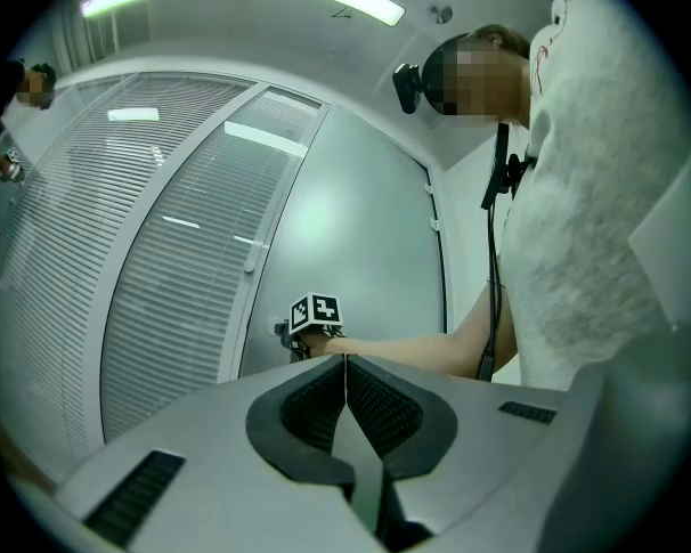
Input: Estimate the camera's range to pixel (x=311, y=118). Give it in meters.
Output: Approximately 0.75 m.
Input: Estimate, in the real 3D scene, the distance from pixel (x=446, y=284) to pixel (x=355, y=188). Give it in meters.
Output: Approximately 0.68 m.
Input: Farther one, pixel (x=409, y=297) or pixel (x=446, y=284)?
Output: Pixel (x=446, y=284).
